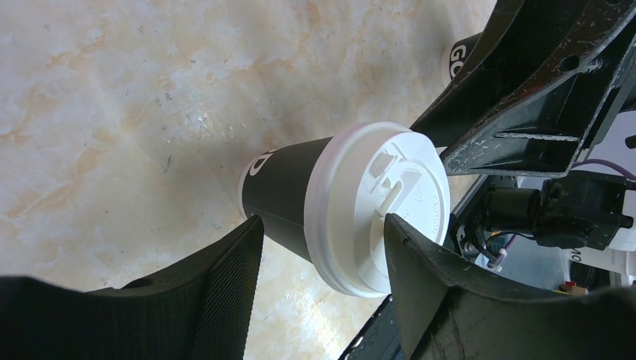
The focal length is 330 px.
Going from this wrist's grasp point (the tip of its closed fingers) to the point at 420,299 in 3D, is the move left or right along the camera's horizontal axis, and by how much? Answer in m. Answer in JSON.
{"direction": "right", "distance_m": 0.028}

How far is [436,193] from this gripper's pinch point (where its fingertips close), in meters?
0.064

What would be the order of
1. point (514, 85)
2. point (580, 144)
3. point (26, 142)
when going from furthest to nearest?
point (514, 85) > point (580, 144) > point (26, 142)

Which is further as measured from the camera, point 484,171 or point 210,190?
point 210,190

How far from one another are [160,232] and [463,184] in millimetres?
378

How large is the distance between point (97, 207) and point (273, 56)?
15.3cm

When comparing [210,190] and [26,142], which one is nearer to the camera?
[26,142]

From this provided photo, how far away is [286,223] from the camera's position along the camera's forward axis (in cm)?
16.2

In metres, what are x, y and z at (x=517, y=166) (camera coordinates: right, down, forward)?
(0.115, -0.008, 0.190)

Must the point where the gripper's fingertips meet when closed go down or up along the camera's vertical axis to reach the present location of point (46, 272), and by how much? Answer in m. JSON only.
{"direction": "down", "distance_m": 0.028}

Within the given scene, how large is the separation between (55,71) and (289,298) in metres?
0.211

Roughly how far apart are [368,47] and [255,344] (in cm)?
27.4

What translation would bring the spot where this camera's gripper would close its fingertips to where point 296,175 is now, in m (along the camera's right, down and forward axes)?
(-0.013, -0.022, 0.013)

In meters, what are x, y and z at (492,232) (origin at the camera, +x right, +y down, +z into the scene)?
(0.249, 0.078, 0.474)

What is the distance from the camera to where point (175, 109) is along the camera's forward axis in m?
0.199

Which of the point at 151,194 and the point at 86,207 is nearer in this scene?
the point at 86,207

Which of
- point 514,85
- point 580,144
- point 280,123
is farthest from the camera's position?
point 280,123

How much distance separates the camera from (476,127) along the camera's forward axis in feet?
0.567

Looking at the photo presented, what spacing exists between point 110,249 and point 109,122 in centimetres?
7.1

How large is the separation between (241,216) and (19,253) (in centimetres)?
11.7

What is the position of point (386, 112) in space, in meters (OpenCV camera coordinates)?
(0.064, -0.069, 0.328)

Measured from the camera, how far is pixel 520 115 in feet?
0.574

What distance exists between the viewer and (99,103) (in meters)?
0.174

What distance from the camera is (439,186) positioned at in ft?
0.562

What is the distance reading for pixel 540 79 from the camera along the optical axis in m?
0.164

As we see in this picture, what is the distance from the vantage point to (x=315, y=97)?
0.269 metres

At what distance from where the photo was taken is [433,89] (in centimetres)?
38.1
